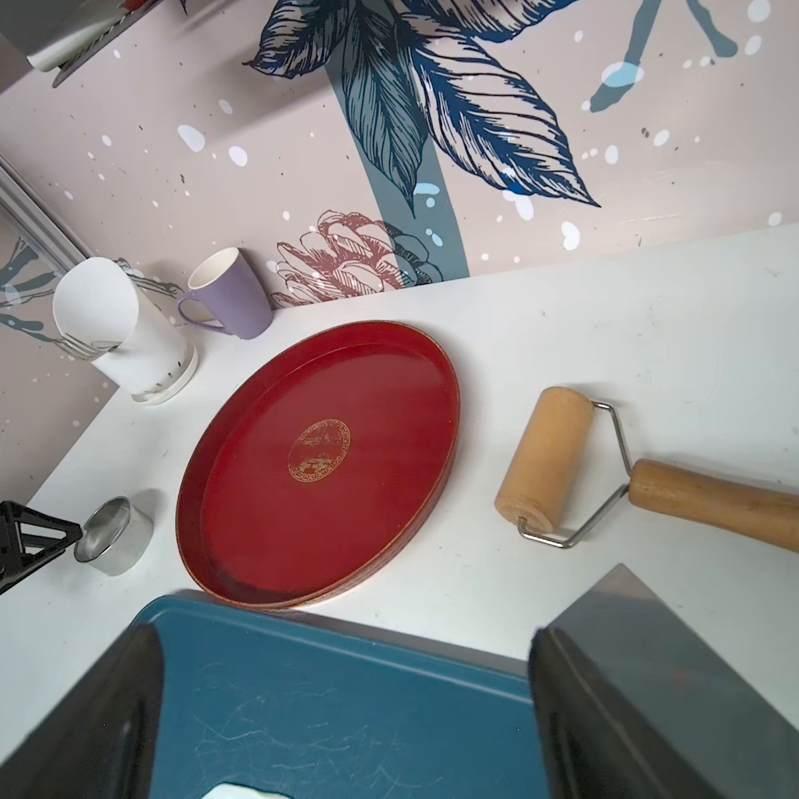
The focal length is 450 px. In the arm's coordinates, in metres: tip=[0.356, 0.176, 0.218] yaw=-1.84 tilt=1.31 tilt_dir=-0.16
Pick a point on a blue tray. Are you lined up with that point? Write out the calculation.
Blue tray: at (299, 711)
Spot straight below the gripper: below the image
Offset right in the image ≈ -0.137 m
Offset up in the image ≈ 0.048 m
Image right, in the arm's axes = (cos(yaw), sin(yaw)) = (cos(-1.84), sin(-1.84)) = (-0.266, -0.964)
Image up, in the arm's axes = (-sin(yaw), cos(yaw)) = (0.964, -0.266)
Move = offset right × image right + offset up × image up = -0.137 × (-0.266, -0.964) + 0.048 × (0.964, -0.266) = (0.083, 0.119) m
New position = tip + move = (0.356, 0.176) + (0.083, 0.119) = (0.439, 0.295) m
Length of the move = √(0.083² + 0.119²) = 0.145 m
Lined up (within 0.02 m)? 0.145 ≥ 0.02, so no
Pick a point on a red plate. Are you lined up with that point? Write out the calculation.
Red plate: at (321, 459)
Spot straight below the gripper: below the image
Offset right in the image ≈ -0.135 m
Offset up in the image ≈ 0.246 m
Image right, in the arm's axes = (cos(yaw), sin(yaw)) = (cos(-1.84), sin(-1.84)) = (-0.266, -0.964)
Image up, in the arm's axes = (-sin(yaw), cos(yaw)) = (0.964, -0.266)
Move = offset right × image right + offset up × image up = -0.135 × (-0.266, -0.964) + 0.246 × (0.964, -0.266) = (0.273, 0.065) m
New position = tip + move = (0.356, 0.176) + (0.273, 0.065) = (0.629, 0.241) m
Length of the move = √(0.273² + 0.065²) = 0.281 m
Lined up (within 0.02 m)? 0.281 ≥ 0.02, so no
